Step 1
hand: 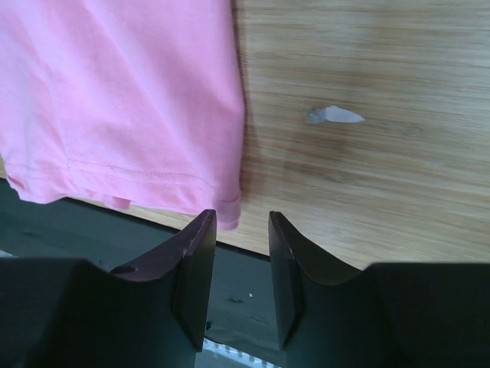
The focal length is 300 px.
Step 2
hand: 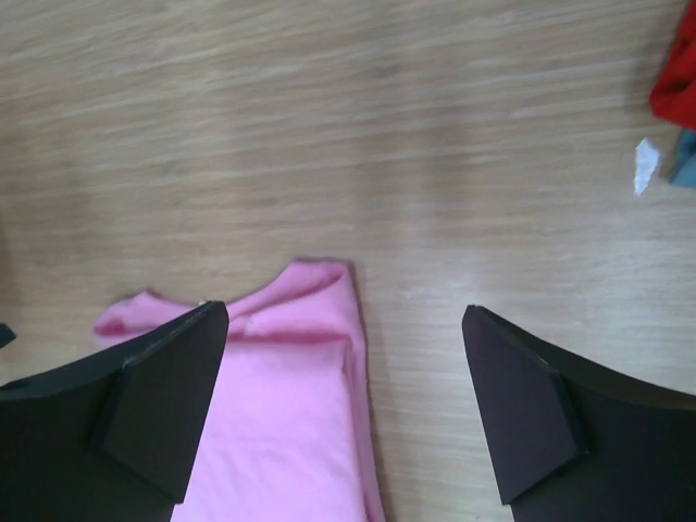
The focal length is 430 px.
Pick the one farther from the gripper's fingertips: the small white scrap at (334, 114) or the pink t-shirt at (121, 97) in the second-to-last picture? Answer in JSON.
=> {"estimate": "pink t-shirt"}
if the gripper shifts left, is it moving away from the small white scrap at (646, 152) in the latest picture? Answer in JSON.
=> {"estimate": true}
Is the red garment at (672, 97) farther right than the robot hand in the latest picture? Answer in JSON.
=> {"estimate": true}
